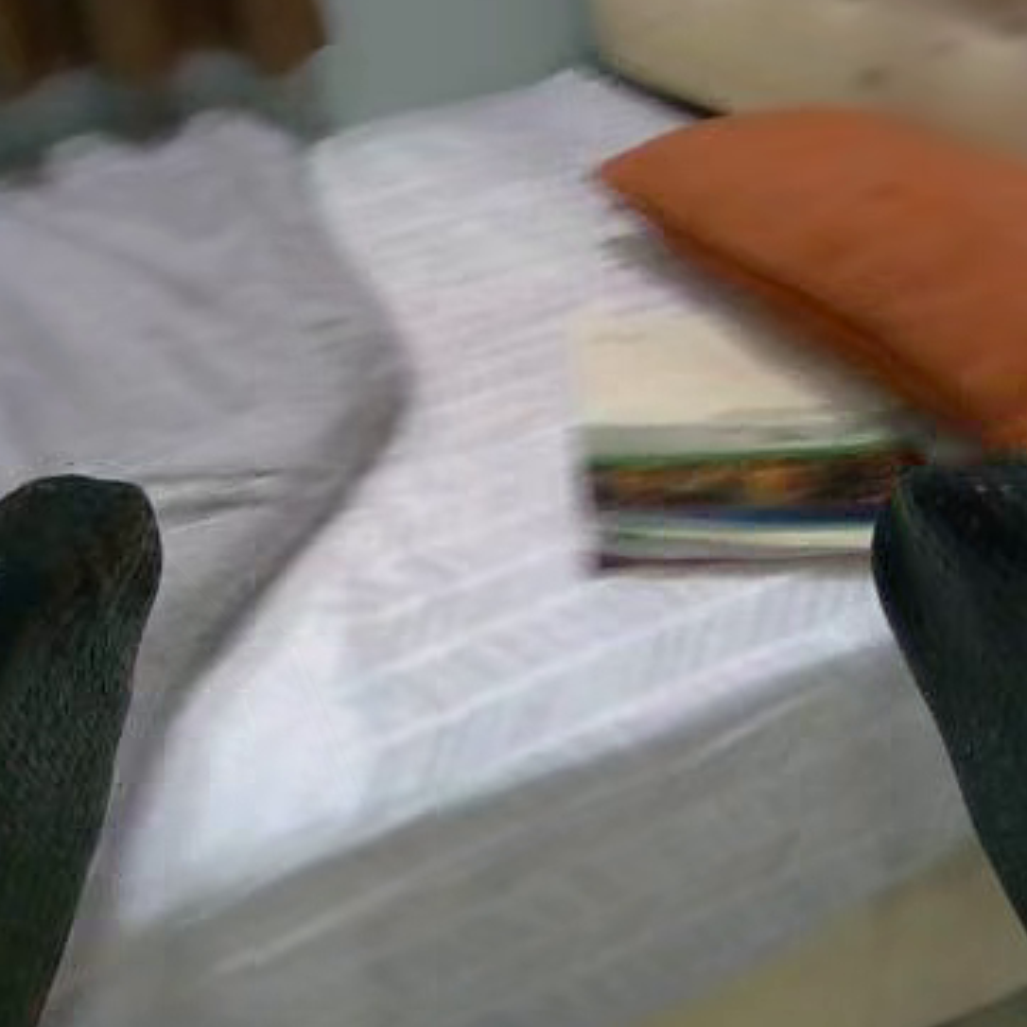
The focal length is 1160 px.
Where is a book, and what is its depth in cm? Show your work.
Position in the image: (730, 446)
Edge pixels: (580, 444), (917, 431)
Apparent span = sqrt((917 - 580)^2 + (444 - 431)^2) = 337 px
True span: about 20.1 cm
Distance from the camera = focal length * true span / apparent span = 1160 * 20.1 / 337 = 69.2 cm
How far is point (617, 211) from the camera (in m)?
1.019
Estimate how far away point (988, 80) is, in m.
0.843
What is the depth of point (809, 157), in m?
0.799
